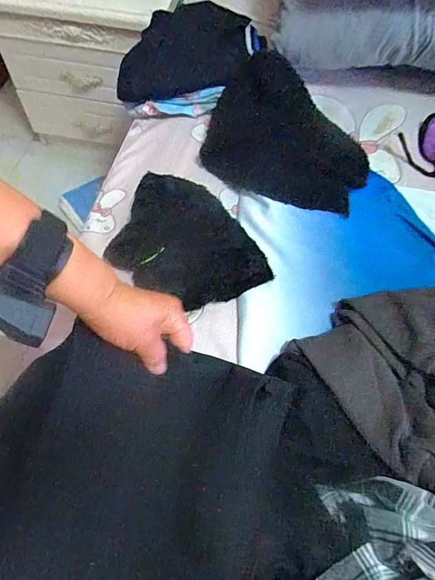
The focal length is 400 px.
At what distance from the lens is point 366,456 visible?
0.373 meters

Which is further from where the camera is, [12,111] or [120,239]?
[12,111]

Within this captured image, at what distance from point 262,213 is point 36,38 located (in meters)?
0.850

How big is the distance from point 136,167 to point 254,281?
0.303 m

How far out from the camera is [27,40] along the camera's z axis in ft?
3.316

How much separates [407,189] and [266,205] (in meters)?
0.242

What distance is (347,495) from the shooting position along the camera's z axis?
352 millimetres

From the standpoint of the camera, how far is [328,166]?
654 mm

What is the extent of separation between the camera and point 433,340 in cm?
42.5

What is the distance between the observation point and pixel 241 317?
510 millimetres

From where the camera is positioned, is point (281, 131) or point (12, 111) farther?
point (12, 111)

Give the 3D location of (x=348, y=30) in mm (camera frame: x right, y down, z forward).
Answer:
(215, -427, 655)

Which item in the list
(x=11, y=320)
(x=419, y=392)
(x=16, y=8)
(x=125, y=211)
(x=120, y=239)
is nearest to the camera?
(x=11, y=320)

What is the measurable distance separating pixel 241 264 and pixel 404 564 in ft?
1.126

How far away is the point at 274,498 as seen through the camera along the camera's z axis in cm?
38.2

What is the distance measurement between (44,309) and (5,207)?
79mm

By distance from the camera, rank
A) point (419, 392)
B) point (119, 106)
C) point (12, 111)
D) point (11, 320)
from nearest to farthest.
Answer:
point (11, 320), point (419, 392), point (119, 106), point (12, 111)

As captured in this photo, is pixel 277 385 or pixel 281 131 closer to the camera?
pixel 277 385

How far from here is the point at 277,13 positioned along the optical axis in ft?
2.311

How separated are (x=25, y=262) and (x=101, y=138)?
1056 mm

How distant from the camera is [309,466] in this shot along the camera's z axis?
0.381 m

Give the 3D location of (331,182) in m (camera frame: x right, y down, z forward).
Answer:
(0.184, -0.173, 0.643)

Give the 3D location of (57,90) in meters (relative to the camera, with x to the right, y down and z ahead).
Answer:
(-0.453, -0.564, 1.128)
